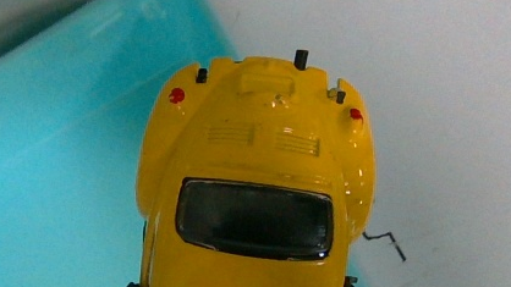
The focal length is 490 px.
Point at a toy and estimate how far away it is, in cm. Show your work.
Pixel: (256, 183)
Endpoints: (144, 242), (346, 260)
Size in pixels = sqrt((346 - 144)^2 + (260 - 242)^2) = 203 px
Physical size ≈ 3.5 cm
Depth = focal length * physical size / size in pixels = 490 * 3.5 / 203 = 8.4 cm
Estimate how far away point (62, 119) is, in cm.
29.7
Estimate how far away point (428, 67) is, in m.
0.287
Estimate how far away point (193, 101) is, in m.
0.090
